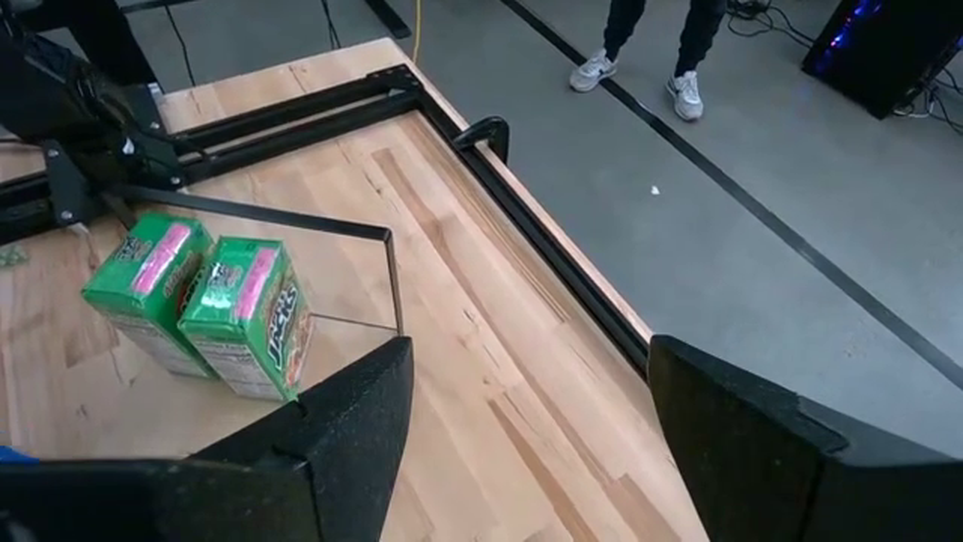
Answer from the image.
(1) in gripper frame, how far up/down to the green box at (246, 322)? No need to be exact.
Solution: down: 0.08 m
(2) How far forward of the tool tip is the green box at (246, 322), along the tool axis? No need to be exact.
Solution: 0.17 m
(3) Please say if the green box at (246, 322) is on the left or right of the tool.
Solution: left
